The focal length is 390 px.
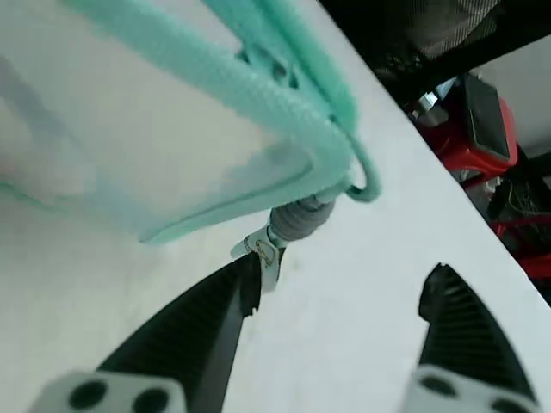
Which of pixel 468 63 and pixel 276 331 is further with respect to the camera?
pixel 468 63

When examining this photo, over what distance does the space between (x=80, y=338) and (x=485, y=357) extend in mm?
222

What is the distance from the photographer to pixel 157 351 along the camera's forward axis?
87mm

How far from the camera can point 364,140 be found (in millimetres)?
411

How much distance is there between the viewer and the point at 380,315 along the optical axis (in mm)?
378

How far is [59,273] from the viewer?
230 millimetres

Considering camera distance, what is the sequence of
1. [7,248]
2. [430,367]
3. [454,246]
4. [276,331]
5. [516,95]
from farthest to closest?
[516,95] → [454,246] → [276,331] → [7,248] → [430,367]

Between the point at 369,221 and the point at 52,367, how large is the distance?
28.6 cm

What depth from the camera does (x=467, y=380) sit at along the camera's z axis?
0.08 metres

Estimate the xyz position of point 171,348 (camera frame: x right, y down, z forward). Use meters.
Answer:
(-0.026, 0.032, 0.089)

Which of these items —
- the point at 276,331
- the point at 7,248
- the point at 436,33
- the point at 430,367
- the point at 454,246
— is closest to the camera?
the point at 430,367

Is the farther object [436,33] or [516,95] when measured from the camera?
[516,95]

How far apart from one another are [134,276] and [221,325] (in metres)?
0.17

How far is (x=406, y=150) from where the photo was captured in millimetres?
448

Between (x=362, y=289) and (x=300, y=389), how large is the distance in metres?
0.11

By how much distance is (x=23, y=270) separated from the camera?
22.0cm

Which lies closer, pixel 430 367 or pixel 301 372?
pixel 430 367

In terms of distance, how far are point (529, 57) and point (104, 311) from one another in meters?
1.90

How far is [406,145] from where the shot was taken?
45.0 cm

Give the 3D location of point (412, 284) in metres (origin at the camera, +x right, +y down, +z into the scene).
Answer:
(0.135, 0.082, 0.410)

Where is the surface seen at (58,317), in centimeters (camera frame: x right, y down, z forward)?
(-13.1, 6.4, 22.5)

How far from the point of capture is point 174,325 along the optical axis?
0.317 feet

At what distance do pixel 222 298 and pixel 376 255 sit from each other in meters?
0.30
